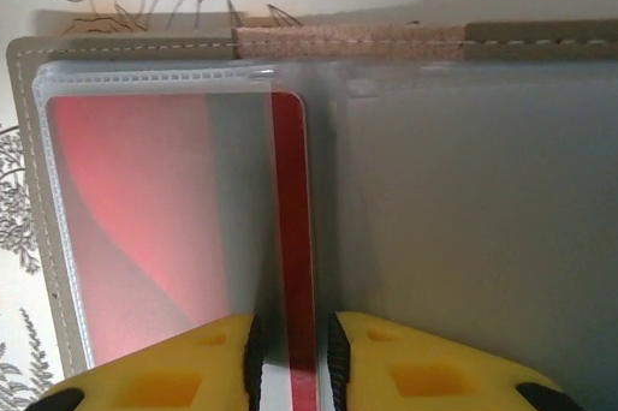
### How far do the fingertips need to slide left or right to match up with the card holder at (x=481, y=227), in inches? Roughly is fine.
1 inch right, roughly.

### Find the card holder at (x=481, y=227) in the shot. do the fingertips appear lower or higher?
In the shot, the fingertips appear lower than the card holder at (x=481, y=227).

